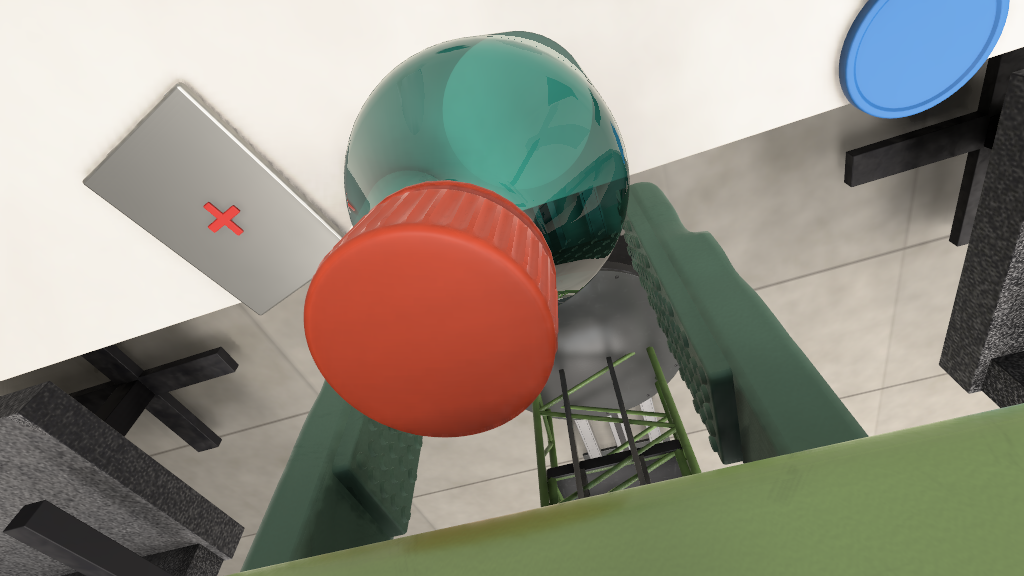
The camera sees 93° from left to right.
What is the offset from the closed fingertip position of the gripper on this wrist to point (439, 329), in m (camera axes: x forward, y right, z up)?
(-0.087, -0.012, -0.019)

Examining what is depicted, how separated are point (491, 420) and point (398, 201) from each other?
31mm

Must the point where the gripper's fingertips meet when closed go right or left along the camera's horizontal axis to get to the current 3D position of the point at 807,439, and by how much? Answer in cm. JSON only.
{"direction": "right", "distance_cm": 3.2}

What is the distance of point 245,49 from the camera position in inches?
12.48

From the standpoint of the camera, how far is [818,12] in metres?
0.315

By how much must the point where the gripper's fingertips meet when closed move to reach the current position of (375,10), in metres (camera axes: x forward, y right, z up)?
(0.161, -0.089, 0.161)

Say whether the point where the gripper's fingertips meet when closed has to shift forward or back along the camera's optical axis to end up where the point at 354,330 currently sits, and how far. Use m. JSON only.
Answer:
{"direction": "back", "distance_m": 0.086}

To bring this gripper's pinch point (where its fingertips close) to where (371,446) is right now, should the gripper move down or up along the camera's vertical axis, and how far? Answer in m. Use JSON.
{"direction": "down", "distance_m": 0.042}

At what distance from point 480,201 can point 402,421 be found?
1.24 inches

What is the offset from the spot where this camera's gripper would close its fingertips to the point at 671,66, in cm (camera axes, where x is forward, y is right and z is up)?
(18.6, 10.6, 13.7)

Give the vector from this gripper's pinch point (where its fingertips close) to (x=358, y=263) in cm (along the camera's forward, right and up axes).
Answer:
(-9.0, -2.0, -1.1)

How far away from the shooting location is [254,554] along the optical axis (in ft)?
0.232

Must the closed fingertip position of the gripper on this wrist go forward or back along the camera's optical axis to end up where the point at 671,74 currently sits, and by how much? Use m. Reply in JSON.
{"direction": "forward", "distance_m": 0.189}

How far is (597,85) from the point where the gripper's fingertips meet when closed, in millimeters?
236

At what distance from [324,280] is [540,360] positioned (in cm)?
2.7

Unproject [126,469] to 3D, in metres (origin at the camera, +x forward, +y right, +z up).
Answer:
(1.041, -0.824, -0.388)

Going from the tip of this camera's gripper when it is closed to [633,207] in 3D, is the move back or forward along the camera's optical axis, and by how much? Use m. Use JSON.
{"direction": "back", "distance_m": 0.028}

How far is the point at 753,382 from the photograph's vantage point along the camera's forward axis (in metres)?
0.066

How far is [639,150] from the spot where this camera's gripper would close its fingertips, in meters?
0.255

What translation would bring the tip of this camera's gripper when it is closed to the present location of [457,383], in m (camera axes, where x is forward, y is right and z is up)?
(-0.083, -0.010, -0.026)
